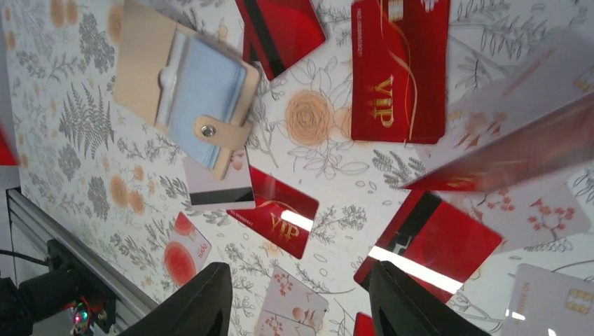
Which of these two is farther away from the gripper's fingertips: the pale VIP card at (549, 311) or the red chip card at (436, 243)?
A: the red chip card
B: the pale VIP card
B
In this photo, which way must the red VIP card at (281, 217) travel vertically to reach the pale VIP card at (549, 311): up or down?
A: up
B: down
B
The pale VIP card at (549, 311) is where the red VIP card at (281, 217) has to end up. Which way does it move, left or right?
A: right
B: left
A
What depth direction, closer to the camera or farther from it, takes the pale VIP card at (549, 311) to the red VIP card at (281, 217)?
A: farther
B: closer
A
